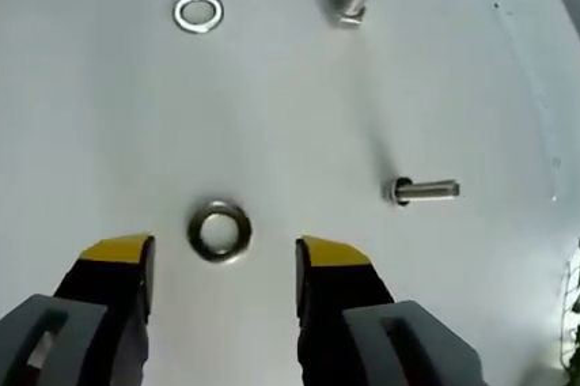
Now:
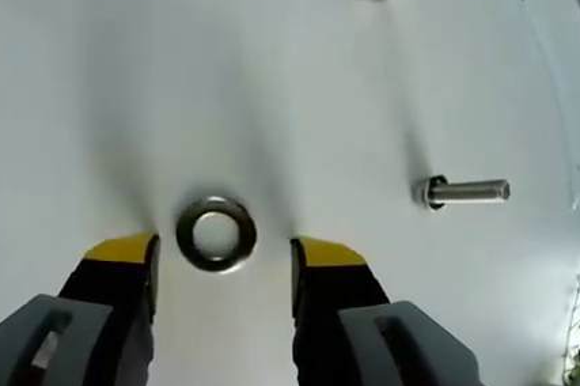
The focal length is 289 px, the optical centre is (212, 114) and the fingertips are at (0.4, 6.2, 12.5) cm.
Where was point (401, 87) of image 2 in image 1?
[371, 104]
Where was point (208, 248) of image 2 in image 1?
[213, 243]
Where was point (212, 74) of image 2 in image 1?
[209, 101]
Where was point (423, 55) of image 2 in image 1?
[392, 73]
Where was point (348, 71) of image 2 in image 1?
[323, 93]
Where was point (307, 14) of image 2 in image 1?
[288, 46]
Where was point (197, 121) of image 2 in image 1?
[198, 141]
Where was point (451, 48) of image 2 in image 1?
[420, 64]
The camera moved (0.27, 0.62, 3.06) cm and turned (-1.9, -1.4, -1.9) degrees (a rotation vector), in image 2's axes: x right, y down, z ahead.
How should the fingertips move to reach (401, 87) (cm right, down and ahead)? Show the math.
In image 1: (371, 104)
Lens distortion: too large to triangulate
Estimated depth ~ 13.6 cm
Right of the camera ~ 10.5 cm
Down from the camera ~ -1.5 cm
Offset = (right, down, depth) - fingertips = (10.5, -1.5, 13.6) - (0.4, 6.2, 12.5) = (10.1, -7.7, 1.1) cm
Would the fingertips close on that exact spot? no
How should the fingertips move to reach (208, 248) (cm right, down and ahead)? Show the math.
In image 1: (213, 243)
Lens distortion: small
Corrected for the turn = (213, 243) rotated by (1.9, 1.4, 1.9) degrees = (216, 232)
Parallax in y = 232 - 248 = -16 px
Pixels from centre = 232 - 114 = 118 px
Depth = (focal length * move down - pixels from centre * move ahead) / parallax = (289 * 0.62 - 118 * 3.06) / (-16) = (179.18 - 361.08) / (-16) = -181.9 / (-16) = 11.4 cm
Right of the camera ~ -0.2 cm
Down from the camera ~ 5.7 cm
Offset = (right, down, depth) - fingertips = (-0.2, 5.7, 11.4) - (0.4, 6.2, 12.5) = (-0.6, -0.5, -1.1) cm
Would the fingertips close on that exact spot? yes
